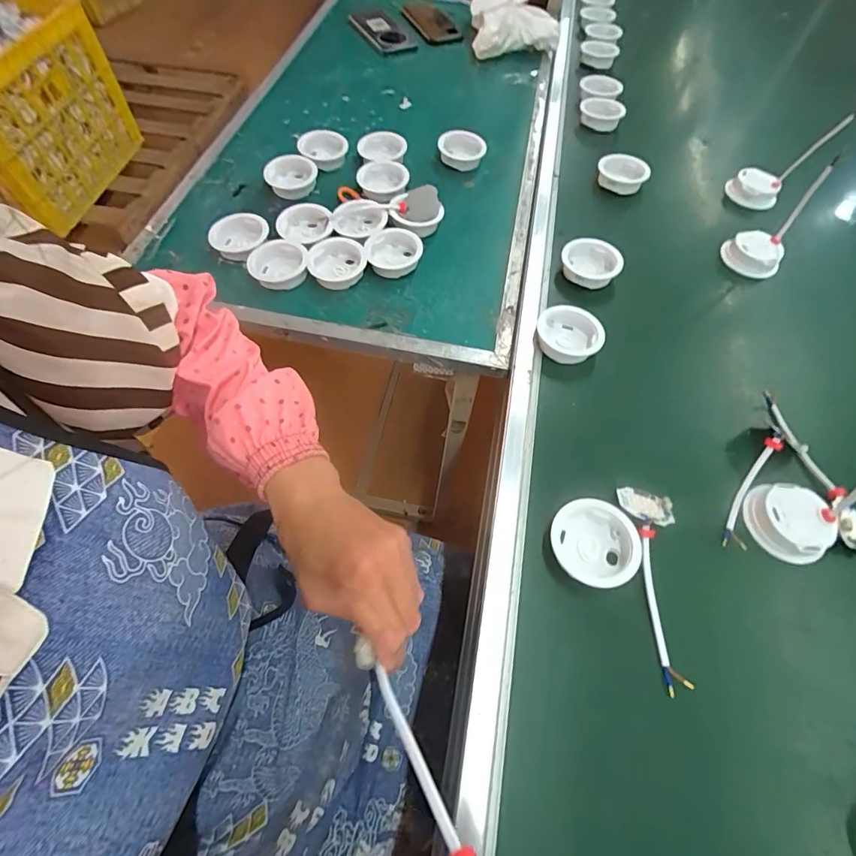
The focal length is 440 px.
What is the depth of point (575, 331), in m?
0.475
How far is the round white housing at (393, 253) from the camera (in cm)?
54.9
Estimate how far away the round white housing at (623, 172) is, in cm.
64.2
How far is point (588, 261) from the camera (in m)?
0.534
